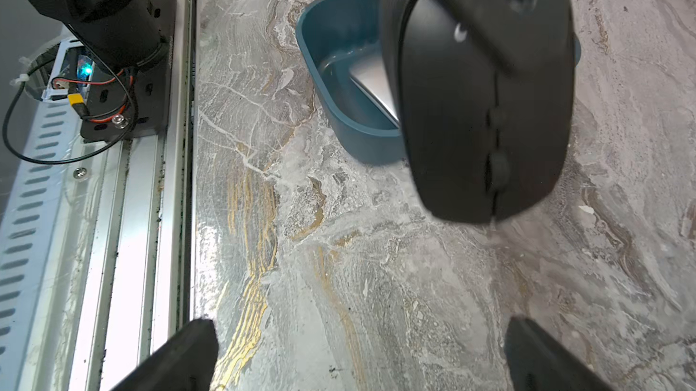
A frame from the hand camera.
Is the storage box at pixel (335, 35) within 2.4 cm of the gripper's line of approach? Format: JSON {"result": false}
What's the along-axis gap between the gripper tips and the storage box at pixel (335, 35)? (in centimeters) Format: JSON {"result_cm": 28.7}
